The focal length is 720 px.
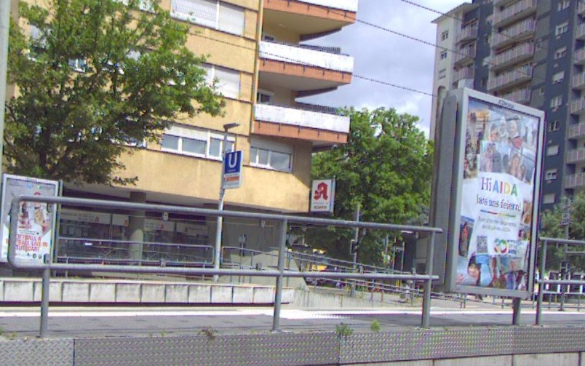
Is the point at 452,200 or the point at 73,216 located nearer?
the point at 452,200

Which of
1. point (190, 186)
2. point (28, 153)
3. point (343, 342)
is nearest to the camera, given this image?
point (343, 342)

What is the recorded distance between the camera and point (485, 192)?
7.56m

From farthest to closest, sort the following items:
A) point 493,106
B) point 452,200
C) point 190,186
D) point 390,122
point 390,122, point 190,186, point 493,106, point 452,200

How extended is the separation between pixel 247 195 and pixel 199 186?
105 inches

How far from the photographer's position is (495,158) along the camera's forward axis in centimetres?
771

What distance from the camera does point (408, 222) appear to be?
6852 mm

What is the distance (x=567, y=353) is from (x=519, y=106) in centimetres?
265

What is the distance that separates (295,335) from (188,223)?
30.9 metres

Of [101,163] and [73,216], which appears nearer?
[101,163]

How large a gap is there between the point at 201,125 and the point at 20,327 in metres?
27.6

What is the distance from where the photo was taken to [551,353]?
26.5 feet

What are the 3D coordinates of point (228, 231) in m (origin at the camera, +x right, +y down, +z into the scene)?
(-3.06, 2.17, 34.06)

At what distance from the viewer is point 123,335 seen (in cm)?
472

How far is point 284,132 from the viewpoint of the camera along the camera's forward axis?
34.7 meters

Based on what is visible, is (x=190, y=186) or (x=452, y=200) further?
(x=190, y=186)

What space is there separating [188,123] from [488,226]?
990 inches

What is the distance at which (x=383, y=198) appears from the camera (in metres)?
41.6

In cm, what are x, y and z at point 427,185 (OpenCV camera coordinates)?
(123, 4, 714)

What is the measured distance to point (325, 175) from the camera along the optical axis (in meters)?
35.2

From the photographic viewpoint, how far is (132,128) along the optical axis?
25.9 metres

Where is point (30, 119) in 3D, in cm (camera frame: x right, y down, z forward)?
(-834, -203, 2227)

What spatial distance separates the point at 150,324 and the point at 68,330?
0.98 m
